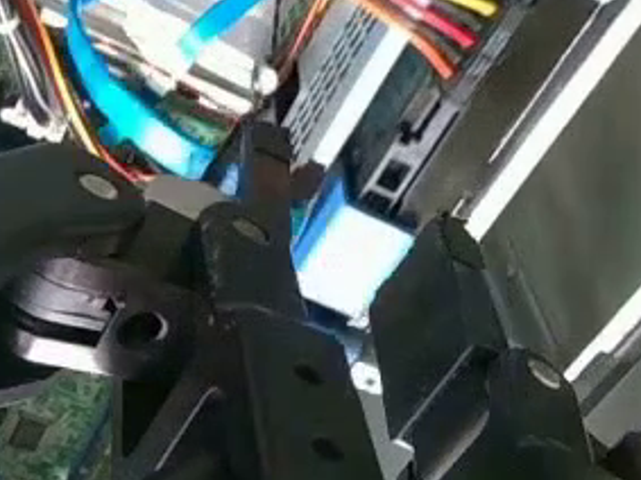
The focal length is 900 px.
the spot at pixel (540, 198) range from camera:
12.4 inches.
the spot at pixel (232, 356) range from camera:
3.6 inches.
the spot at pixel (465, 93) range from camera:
7.7 inches.
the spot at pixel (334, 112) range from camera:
8.2 inches.
